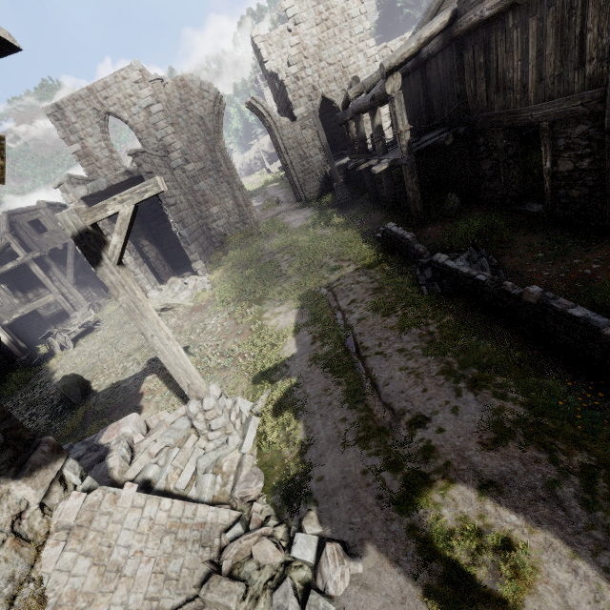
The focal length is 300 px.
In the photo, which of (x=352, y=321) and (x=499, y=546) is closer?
(x=499, y=546)

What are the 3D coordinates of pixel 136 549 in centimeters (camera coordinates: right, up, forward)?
(-206, -300, 374)

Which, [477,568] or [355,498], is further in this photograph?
[355,498]

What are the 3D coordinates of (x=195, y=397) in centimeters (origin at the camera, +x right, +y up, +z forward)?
(-197, -168, 552)

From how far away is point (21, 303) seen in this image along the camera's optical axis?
2066cm

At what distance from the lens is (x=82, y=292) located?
2367cm

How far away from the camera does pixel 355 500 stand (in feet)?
13.5

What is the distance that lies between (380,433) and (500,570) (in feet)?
6.69

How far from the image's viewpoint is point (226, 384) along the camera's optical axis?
777cm

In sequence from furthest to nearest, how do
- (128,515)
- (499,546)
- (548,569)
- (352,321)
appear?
1. (352,321)
2. (128,515)
3. (499,546)
4. (548,569)

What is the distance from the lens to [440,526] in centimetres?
355

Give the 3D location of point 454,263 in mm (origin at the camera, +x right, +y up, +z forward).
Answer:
(3404, 946, 6961)

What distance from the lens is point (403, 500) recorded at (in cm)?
388

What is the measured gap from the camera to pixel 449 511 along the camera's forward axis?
3.64 m

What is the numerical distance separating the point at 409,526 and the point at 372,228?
1078 cm

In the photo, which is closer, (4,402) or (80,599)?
(80,599)

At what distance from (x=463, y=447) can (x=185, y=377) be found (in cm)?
447

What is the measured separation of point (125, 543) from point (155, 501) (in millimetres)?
508

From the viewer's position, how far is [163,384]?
29.5ft

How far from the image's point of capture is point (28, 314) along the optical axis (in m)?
20.6

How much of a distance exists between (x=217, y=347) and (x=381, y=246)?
656cm

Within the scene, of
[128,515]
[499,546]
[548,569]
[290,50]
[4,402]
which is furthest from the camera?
[290,50]

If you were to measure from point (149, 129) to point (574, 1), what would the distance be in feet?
63.4
